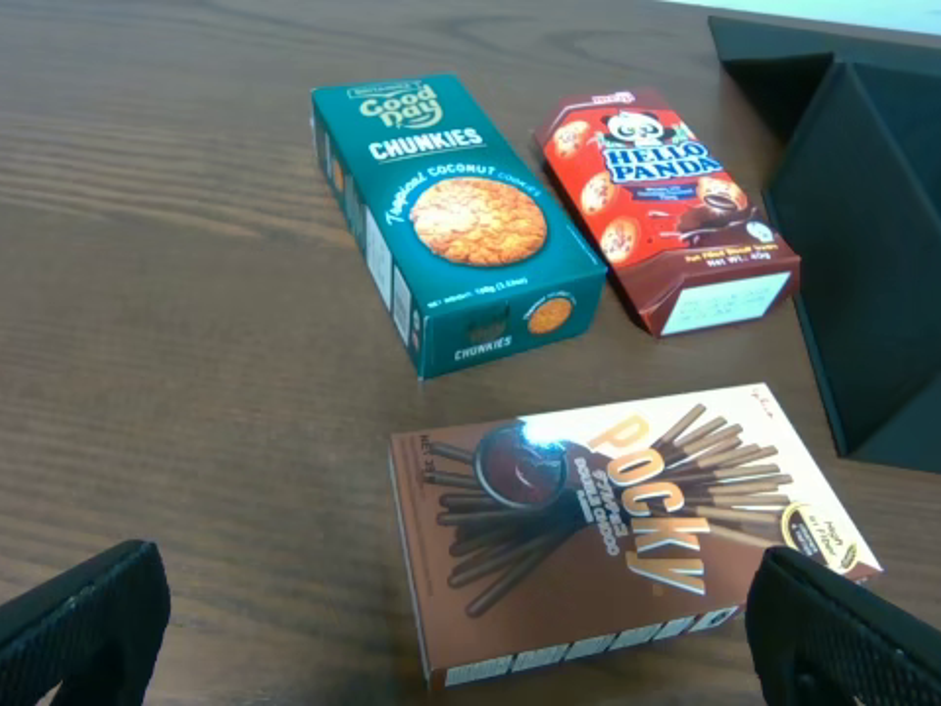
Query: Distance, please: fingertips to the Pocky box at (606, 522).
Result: About 12.2 cm
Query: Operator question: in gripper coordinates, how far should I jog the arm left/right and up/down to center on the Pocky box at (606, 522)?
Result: 5.0 cm to the right and 6.7 cm down
